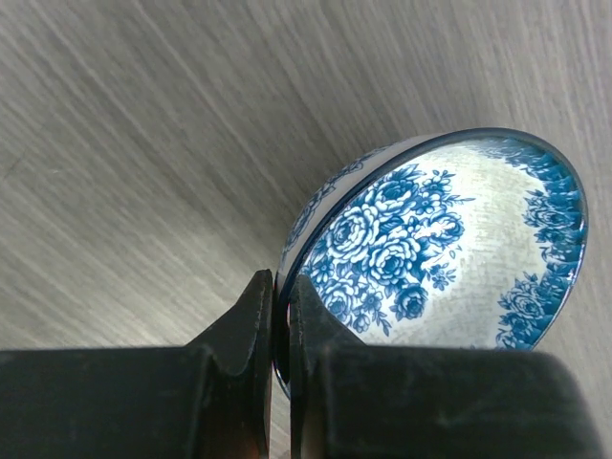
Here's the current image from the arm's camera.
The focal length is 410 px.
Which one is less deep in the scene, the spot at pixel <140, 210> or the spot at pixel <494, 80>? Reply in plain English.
Checking the spot at pixel <140, 210> against the spot at pixel <494, 80>, the one with less depth is the spot at pixel <140, 210>.

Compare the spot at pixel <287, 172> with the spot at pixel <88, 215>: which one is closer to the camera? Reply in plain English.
In the depth comparison of the spot at pixel <287, 172> and the spot at pixel <88, 215>, the closer one is the spot at pixel <88, 215>.

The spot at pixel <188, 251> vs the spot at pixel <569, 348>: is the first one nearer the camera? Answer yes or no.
yes

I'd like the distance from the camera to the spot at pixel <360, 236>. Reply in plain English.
The range from the camera to the spot at pixel <360, 236> is 17.1 cm.

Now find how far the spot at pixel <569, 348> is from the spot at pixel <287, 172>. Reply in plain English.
The Euclidean distance from the spot at pixel <287, 172> to the spot at pixel <569, 348> measures 25.5 cm.

